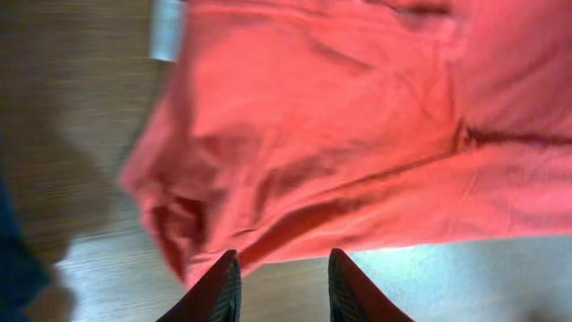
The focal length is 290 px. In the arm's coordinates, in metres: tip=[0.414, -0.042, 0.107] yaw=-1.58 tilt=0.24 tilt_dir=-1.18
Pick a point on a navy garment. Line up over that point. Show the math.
Navy garment: pixel (22, 275)
Spot straight below the gripper: (248, 151)
Error right in the picture ≈ -0.142 m
Error up in the picture ≈ -0.063 m
Picture right, in the arm's axes = (cos(yaw), sin(yaw)) = (cos(-1.58), sin(-1.58)) = (-0.009, -1.000)
Picture up, in the arm's axes = (-sin(yaw), cos(yaw)) = (1.000, -0.009)
Move = error right · picture right + error up · picture up = -0.142 · (-0.009, -1.000) + (-0.063) · (1.000, -0.009) = (-0.062, 0.143) m
New position = tip + move = (0.414, -0.042) + (-0.062, 0.143) = (0.352, 0.101) m
Length of the move = √((-0.062)² + 0.143²) = 0.156 m
Lined up before moving (within 0.02 m)? 0.156 ≥ 0.02, so no
